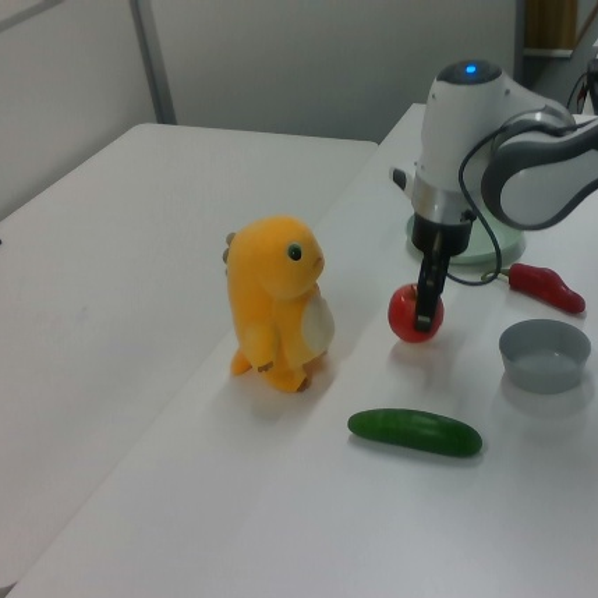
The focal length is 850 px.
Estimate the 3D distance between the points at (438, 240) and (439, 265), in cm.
3.8
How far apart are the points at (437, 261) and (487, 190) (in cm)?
17.3
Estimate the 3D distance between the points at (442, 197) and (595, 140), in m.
0.206
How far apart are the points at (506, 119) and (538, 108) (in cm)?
3.7
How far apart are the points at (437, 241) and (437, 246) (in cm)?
0.6
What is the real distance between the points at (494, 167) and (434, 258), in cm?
19.5
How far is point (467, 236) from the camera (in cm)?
105.8
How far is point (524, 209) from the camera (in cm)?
88.8
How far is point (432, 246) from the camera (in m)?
1.052
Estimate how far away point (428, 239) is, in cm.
104.9
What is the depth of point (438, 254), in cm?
105.7
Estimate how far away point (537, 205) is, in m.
0.883
